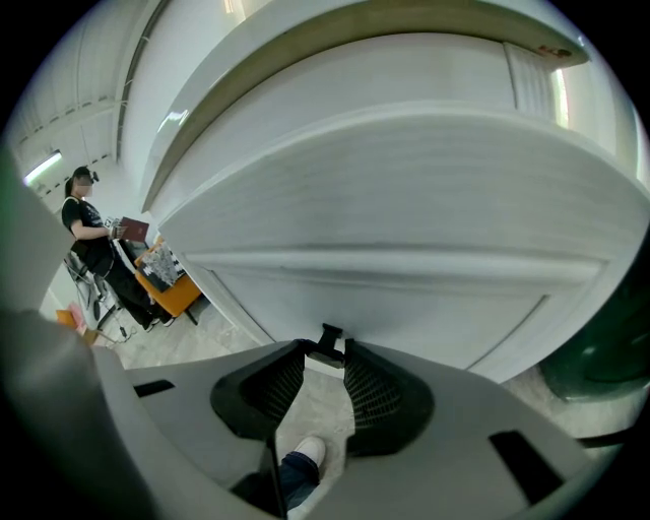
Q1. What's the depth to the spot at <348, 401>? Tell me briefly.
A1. I'd estimate 42.4 centimetres.

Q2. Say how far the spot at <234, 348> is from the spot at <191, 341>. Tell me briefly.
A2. About 41.0 centimetres, straight-line.

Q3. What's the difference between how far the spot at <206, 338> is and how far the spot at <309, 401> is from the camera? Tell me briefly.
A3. I'd say 31.2 centimetres.

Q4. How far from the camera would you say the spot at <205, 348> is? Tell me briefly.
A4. Estimated at 69.9 centimetres.

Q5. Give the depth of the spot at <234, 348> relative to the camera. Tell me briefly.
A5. Its depth is about 68.2 centimetres.

